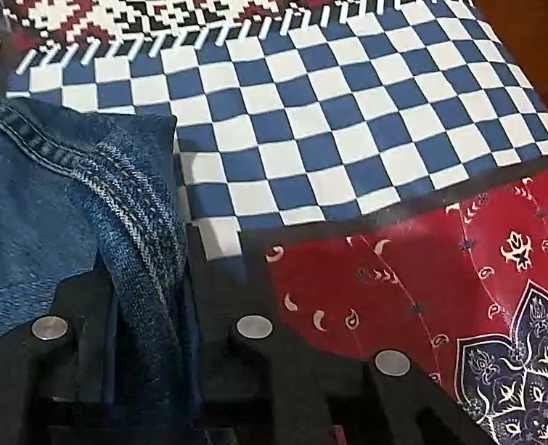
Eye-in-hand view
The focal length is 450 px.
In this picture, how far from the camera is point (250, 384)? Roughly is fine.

Estimated at 0.08 metres.

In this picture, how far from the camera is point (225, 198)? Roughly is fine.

Estimated at 0.16 metres.

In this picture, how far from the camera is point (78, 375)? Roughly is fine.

Estimated at 0.07 metres.

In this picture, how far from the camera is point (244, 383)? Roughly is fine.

Estimated at 0.08 metres.

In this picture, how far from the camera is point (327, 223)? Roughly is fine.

Estimated at 0.16 metres.

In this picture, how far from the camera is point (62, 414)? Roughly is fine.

Estimated at 0.07 metres.

